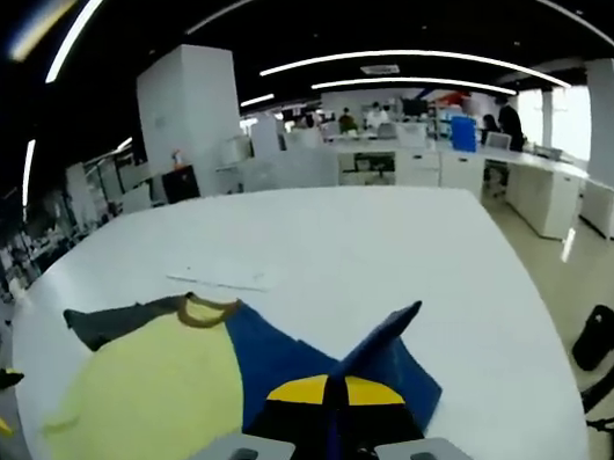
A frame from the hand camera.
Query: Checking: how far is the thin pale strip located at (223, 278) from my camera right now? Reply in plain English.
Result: The thin pale strip located at (223, 278) appears at a camera distance of 44.9 cm.
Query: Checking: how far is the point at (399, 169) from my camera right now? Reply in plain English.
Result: The point at (399, 169) appears at a camera distance of 201.3 cm.
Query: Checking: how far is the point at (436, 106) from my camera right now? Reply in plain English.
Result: The point at (436, 106) appears at a camera distance of 465.6 cm.
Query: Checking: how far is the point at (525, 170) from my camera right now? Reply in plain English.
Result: The point at (525, 170) appears at a camera distance of 194.6 cm.
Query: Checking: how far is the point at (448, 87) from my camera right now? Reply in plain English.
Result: The point at (448, 87) appears at a camera distance of 447.4 cm.
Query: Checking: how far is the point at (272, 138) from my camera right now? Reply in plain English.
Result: The point at (272, 138) appears at a camera distance of 243.7 cm.
